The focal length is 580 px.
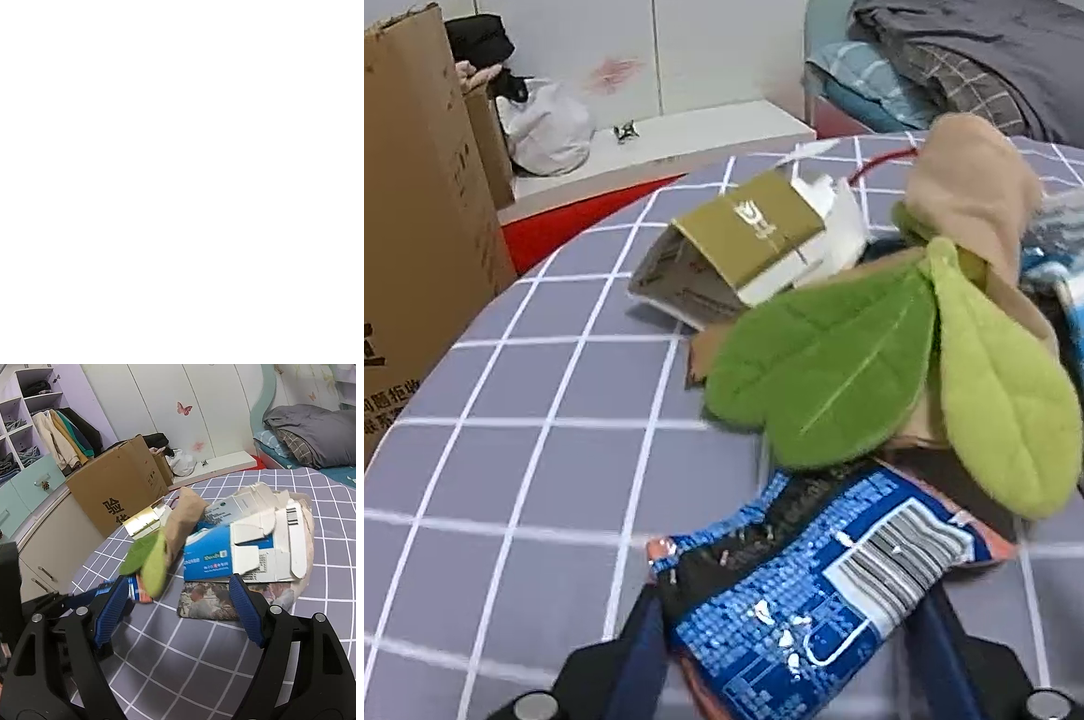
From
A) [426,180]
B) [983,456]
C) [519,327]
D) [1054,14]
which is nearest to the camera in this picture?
[983,456]

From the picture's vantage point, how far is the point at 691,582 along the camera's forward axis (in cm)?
10.8

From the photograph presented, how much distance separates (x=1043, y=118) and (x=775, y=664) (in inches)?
40.65

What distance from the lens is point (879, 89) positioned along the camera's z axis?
3.821 ft

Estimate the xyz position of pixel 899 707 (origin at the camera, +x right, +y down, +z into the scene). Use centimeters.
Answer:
(3.5, 7.1, 9.9)

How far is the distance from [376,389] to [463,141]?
390mm

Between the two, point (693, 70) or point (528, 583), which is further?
point (693, 70)

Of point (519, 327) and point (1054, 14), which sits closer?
point (519, 327)

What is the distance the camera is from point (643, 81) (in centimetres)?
127.6

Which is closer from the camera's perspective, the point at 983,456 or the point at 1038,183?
the point at 983,456

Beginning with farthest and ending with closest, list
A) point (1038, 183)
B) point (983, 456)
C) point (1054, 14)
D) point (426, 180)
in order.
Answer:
point (1054, 14) > point (426, 180) > point (1038, 183) > point (983, 456)

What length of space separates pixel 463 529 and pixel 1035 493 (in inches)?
5.73

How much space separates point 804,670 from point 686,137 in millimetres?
1243

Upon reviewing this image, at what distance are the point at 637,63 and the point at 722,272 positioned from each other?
130.3 cm

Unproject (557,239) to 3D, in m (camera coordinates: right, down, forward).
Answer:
(-0.336, -0.249, 1.111)

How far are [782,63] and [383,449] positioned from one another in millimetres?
1432

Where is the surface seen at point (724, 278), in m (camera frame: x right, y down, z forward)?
(0.000, -0.023, 0.162)

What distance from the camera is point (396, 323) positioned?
717mm

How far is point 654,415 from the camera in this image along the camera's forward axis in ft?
0.550

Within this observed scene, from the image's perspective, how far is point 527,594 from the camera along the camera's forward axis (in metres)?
0.128

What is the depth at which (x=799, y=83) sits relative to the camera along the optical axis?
1.384 meters

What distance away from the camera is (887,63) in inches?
45.41

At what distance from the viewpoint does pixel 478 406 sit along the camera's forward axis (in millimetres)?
179
